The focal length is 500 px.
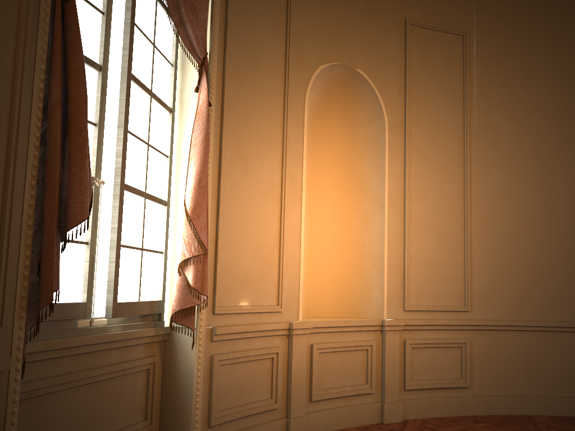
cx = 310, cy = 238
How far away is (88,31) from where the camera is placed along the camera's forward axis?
2.60 metres

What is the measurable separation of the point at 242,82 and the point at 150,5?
80 cm

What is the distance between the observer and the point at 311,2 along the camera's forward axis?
4225 mm

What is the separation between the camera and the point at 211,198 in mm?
3270

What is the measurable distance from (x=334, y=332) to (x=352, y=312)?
547 millimetres

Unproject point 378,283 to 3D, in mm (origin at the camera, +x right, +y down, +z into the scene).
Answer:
(624, 408, 4552)

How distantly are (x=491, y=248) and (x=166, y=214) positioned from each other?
10.5 feet

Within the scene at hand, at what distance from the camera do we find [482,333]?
4796 mm

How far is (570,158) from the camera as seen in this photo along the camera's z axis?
16.4 feet

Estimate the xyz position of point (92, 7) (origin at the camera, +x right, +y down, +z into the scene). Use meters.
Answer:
(-1.15, -1.22, 2.62)

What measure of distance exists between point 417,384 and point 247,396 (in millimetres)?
1775

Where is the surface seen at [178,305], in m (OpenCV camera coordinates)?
(-0.81, 0.41, 3.04)

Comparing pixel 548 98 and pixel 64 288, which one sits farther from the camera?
pixel 548 98

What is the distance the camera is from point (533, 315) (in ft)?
16.0

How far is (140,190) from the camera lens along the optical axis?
287 centimetres

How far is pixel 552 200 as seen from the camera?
16.3 feet

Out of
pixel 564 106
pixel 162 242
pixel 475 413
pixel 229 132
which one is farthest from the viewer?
pixel 564 106

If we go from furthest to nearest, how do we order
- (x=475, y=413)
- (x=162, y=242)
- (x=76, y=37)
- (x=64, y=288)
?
(x=475, y=413) > (x=162, y=242) > (x=64, y=288) > (x=76, y=37)

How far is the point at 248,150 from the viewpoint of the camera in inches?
142

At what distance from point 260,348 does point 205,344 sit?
54 cm

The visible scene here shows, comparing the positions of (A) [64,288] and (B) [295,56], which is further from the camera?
(B) [295,56]

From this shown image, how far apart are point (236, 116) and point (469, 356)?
308 cm

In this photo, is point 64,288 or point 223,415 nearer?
point 64,288
